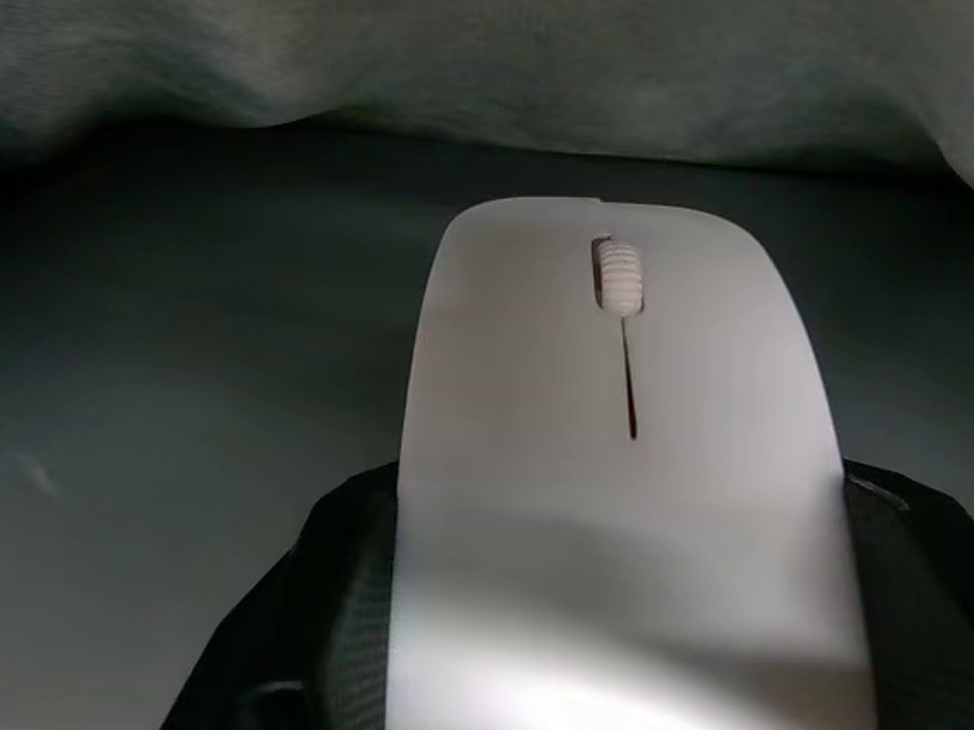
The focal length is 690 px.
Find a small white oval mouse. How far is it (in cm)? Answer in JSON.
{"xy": [627, 628], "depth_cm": 7.3}
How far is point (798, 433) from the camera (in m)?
0.09
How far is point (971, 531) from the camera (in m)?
0.07
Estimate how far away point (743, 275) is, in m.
0.11
